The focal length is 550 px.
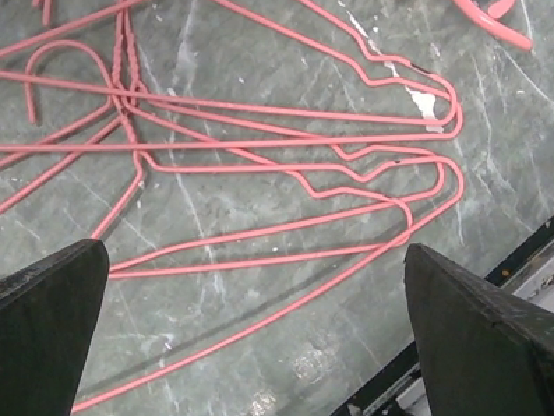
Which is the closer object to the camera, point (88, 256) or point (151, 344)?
point (88, 256)

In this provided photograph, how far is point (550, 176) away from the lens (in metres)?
0.414

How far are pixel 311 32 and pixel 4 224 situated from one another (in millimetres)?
249

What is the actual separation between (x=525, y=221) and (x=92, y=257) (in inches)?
14.15

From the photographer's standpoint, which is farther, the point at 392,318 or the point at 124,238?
the point at 392,318

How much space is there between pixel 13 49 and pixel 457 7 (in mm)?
317

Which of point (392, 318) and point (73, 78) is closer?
point (73, 78)

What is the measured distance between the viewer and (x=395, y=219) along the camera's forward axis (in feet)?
1.307

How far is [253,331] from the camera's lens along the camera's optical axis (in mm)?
385

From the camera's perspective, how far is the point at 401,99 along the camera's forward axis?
1.303 ft

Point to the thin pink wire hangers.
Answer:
[127, 95]

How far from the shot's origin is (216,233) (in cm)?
38.1

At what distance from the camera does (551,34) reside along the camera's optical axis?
412 millimetres

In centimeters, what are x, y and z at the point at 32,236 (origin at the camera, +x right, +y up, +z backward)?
(-16.4, -1.9, -36.5)

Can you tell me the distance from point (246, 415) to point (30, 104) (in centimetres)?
25.9

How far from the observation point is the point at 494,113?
40.7 cm

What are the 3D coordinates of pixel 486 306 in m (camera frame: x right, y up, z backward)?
(0.039, -0.019, -0.103)

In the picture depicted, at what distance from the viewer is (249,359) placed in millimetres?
386
